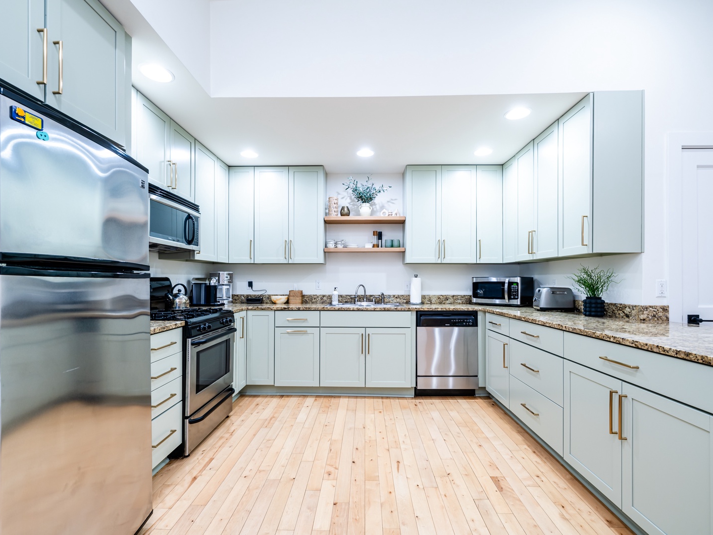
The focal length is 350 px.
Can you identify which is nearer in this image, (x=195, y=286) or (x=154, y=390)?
(x=154, y=390)

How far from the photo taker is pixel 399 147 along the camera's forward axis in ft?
10.7

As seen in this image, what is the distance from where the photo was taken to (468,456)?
2.31 m

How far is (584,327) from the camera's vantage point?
6.32 ft

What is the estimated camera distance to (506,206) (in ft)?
12.1

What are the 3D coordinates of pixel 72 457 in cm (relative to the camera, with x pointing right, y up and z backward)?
(-92, -62, -110)

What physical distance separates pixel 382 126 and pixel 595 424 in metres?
2.38

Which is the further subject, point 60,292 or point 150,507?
point 150,507

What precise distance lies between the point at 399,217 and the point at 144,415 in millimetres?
2953

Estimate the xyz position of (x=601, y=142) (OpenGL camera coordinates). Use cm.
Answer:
(159, 81, -230)

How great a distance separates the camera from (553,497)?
1.88 meters

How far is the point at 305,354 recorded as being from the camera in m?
3.42

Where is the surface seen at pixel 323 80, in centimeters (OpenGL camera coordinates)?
(-22, 124, -230)

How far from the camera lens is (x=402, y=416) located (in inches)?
117

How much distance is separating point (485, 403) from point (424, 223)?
1.89 meters

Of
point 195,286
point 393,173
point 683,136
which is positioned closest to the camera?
point 683,136

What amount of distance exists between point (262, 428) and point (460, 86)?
9.37 feet

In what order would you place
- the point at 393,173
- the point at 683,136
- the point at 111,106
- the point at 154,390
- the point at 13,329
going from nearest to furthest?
the point at 13,329
the point at 111,106
the point at 154,390
the point at 683,136
the point at 393,173

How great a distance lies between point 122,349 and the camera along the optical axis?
4.42 feet

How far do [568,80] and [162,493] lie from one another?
11.4 feet

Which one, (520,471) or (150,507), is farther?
(520,471)

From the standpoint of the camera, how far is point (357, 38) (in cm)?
232

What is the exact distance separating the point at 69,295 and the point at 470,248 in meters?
3.46
